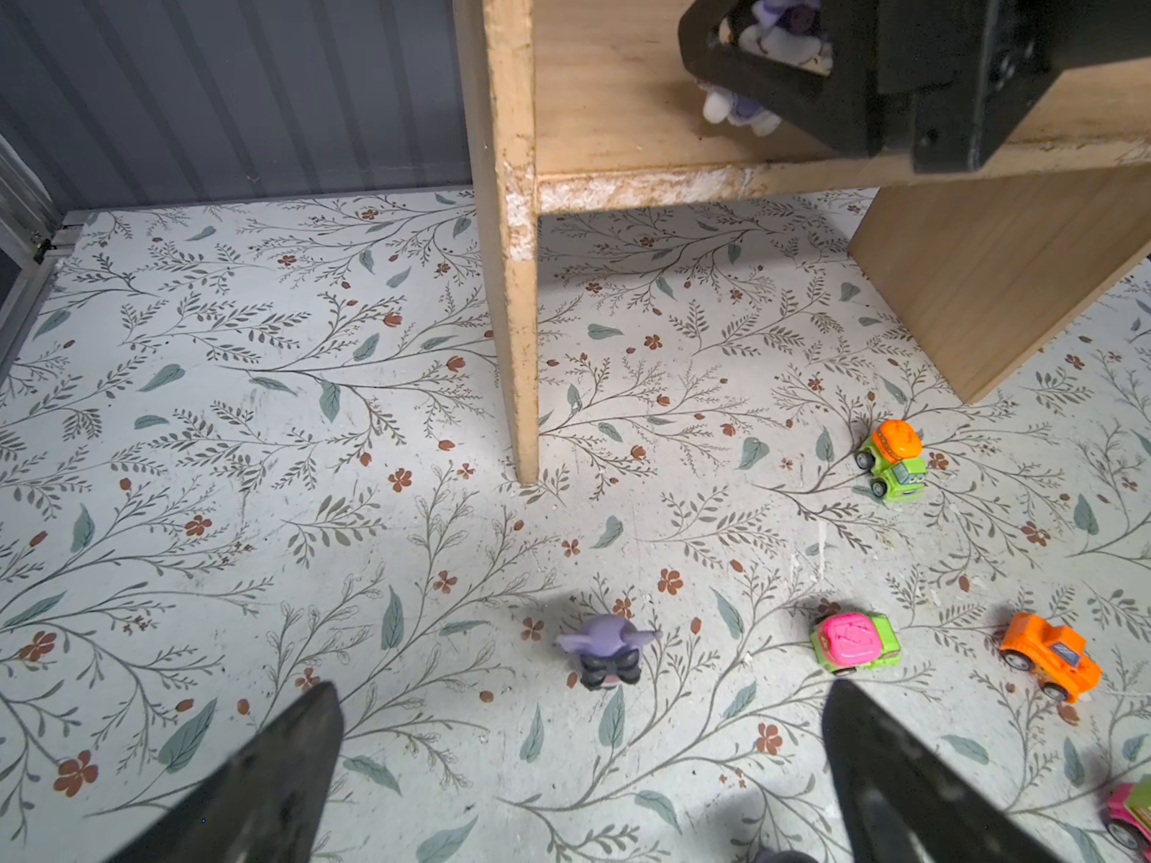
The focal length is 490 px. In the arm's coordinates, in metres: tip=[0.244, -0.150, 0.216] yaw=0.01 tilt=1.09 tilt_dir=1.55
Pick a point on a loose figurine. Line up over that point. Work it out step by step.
Loose figurine: at (604, 656)
Going straight down, the gripper lands at: (556, 770)
Gap right in the image ≈ 0.022 m
Gap up in the image ≈ 0.043 m
Image right, in the arm's axes = (cos(yaw), sin(yaw)) = (cos(0.01), sin(0.01)) = (1.000, 0.010)
Image up, in the arm's axes = (-sin(yaw), cos(yaw)) = (-0.010, 1.000)
Move = gap right × image right + gap up × image up = 0.022 × (1.000, 0.010) + 0.043 × (-0.010, 1.000) = (0.022, 0.043) m
Goal = tip + move = (0.244, -0.150) + (0.022, 0.043) = (0.266, -0.107) m
Length of the move = √(0.022² + 0.043²) = 0.048 m
Lined up before the move (within 0.02 m)? 0.048 ≥ 0.02, so no
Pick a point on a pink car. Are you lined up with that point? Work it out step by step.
Pink car: at (854, 641)
Going straight down, the gripper lands at: (556, 770)
Gap right in the image ≈ 0.167 m
Gap up in the image ≈ 0.054 m
Image right, in the arm's axes = (cos(yaw), sin(yaw)) = (cos(0.01), sin(0.01)) = (1.000, 0.010)
Image up, in the arm's axes = (-sin(yaw), cos(yaw)) = (-0.010, 1.000)
Move = gap right × image right + gap up × image up = 0.167 × (1.000, 0.010) + 0.054 × (-0.010, 1.000) = (0.166, 0.056) m
Goal = tip + move = (0.244, -0.150) + (0.166, 0.056) = (0.410, -0.094) m
Length of the move = √(0.166² + 0.056²) = 0.175 m
Lined up (within 0.02 m)? 0.175 ≥ 0.02, so no
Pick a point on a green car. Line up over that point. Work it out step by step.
Green car: at (894, 457)
Going straight down, the gripper lands at: (556, 770)
Gap right in the image ≈ 0.239 m
Gap up in the image ≈ 0.172 m
Image right, in the arm's axes = (cos(yaw), sin(yaw)) = (cos(0.01), sin(0.01)) = (1.000, 0.010)
Image up, in the arm's axes = (-sin(yaw), cos(yaw)) = (-0.010, 1.000)
Move = gap right × image right + gap up × image up = 0.239 × (1.000, 0.010) + 0.172 × (-0.010, 1.000) = (0.237, 0.174) m
Goal = tip + move = (0.244, -0.150) + (0.237, 0.174) = (0.481, 0.024) m
Length of the move = √(0.237² + 0.174²) = 0.294 m
Lined up before the move (within 0.02 m)? 0.294 ≥ 0.02, so no
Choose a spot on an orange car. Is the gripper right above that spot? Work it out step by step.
Orange car: at (1049, 656)
Going straight down, the gripper lands at: (556, 770)
Gap right in the image ≈ 0.294 m
Gap up in the image ≈ 0.049 m
Image right, in the arm's axes = (cos(yaw), sin(yaw)) = (cos(0.01), sin(0.01)) = (1.000, 0.010)
Image up, in the arm's axes = (-sin(yaw), cos(yaw)) = (-0.010, 1.000)
Move = gap right × image right + gap up × image up = 0.294 × (1.000, 0.010) + 0.049 × (-0.010, 1.000) = (0.294, 0.052) m
Goal = tip + move = (0.244, -0.150) + (0.294, 0.052) = (0.538, -0.098) m
Length of the move = √(0.294² + 0.052²) = 0.299 m
Lined up (within 0.02 m)? 0.299 ≥ 0.02, so no
